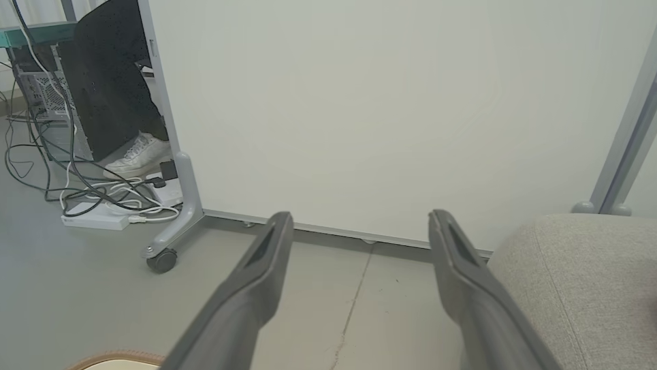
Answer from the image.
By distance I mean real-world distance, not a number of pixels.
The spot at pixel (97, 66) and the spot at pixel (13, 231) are 21.5 inches apart.
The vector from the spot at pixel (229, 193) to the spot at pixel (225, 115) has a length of 8.4 inches.
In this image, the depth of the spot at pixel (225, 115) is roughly 30.5 inches.
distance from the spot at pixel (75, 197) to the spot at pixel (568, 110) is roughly 53.9 inches
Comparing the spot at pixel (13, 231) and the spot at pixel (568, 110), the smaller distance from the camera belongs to the spot at pixel (568, 110).
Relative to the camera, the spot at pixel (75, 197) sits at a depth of 43.7 inches.
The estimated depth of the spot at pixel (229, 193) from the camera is 35.1 inches.
